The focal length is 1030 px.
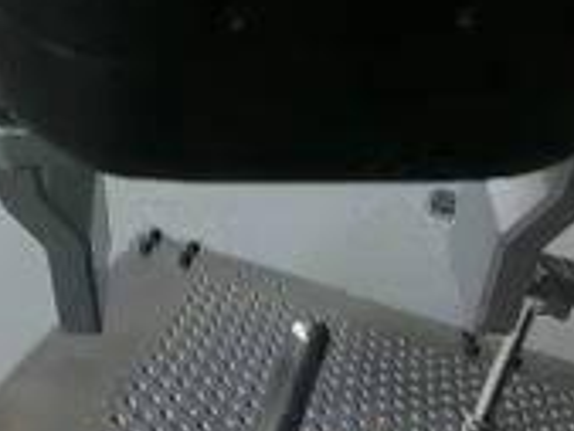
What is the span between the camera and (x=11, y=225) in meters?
1.292

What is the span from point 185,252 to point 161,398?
0.225 m

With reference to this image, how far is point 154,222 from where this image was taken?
1.251m

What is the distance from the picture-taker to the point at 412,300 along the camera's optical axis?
48.53 inches

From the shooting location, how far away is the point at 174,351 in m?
0.592

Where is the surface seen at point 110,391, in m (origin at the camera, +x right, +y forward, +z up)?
(-0.091, 0.524, -0.091)

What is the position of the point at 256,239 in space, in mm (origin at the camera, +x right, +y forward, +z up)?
(-37, 1237, -29)

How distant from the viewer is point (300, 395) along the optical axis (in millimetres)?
270

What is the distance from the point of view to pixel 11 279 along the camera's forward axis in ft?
4.306

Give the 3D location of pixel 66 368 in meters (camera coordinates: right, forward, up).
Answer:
(-0.116, 0.534, -0.080)

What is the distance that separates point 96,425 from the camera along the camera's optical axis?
1.603 feet

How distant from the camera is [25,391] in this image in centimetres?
49.9

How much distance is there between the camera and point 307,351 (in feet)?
0.871

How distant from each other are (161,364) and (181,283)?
0.420ft

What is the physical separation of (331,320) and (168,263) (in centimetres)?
12.1
